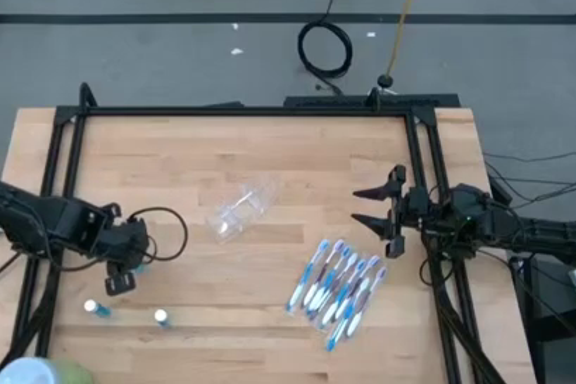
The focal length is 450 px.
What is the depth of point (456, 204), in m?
0.791
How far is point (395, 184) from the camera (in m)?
0.881
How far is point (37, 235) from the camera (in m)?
0.906
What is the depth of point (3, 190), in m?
0.696
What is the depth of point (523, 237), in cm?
85.7
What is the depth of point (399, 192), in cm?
87.6
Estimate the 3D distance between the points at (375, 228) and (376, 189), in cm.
7.7
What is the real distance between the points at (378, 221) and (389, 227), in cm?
2.5
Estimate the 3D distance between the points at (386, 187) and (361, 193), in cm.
5.0
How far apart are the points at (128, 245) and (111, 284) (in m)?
0.153
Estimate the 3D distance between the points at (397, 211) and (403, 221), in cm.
2.1
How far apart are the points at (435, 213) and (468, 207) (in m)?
0.077
